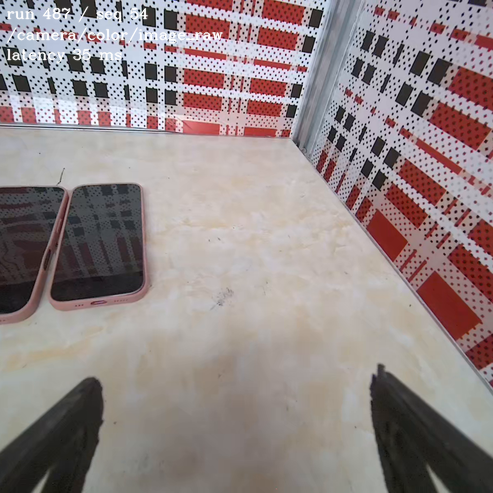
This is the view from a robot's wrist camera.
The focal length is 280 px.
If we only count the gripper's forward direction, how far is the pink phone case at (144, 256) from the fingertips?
approx. 15.6 cm
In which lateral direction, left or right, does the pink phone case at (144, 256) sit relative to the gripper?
left
